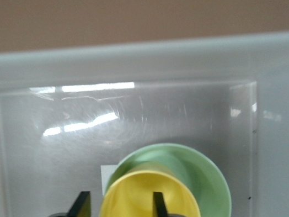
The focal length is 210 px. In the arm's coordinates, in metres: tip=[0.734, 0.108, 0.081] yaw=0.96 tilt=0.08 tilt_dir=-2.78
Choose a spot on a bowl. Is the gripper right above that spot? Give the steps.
Bowl: at (207, 179)
Spot straight below the gripper: (127, 190)
Error right in the image ~ 0.081 m
Error up in the image ~ 0.009 m
Image right, in the arm's axes = (cos(yaw), sin(yaw)) = (cos(0.96), sin(0.96)) = (0.574, 0.819)
Image up, in the arm's axes = (-sin(yaw), cos(yaw)) = (-0.819, 0.574)
Move = error right * image right + error up * image up = 0.081 * (0.574, 0.819) + 0.009 * (-0.819, 0.574) = (0.039, 0.072) m
Target = tip + move = (0.734, 0.108) + (0.039, 0.072) = (0.773, 0.180) m
Distance to move = sqrt(0.039**2 + 0.072**2) = 0.082 m
Lined up (within 0.02 m)? 0.082 >= 0.02, so no
